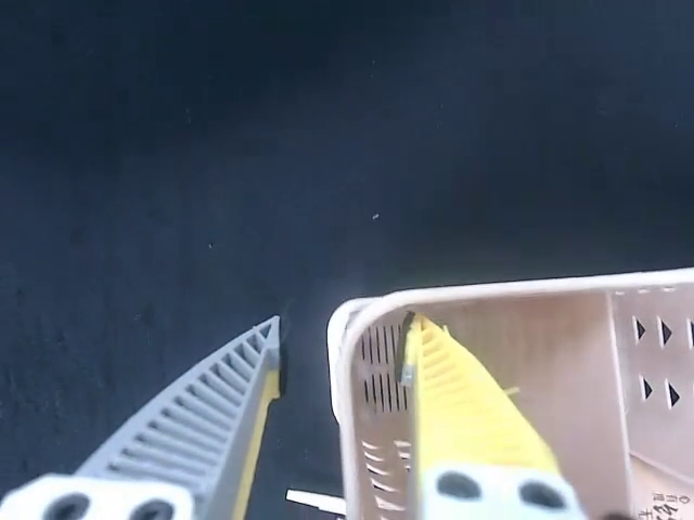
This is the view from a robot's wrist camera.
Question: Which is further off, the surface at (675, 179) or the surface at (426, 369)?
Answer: The surface at (675, 179).

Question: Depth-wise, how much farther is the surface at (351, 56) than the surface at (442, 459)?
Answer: 7.5 inches.

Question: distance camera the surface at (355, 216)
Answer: 10.4 inches.

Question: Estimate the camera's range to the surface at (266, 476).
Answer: 10.0 inches.

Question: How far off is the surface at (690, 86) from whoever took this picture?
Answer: 11.2 inches.

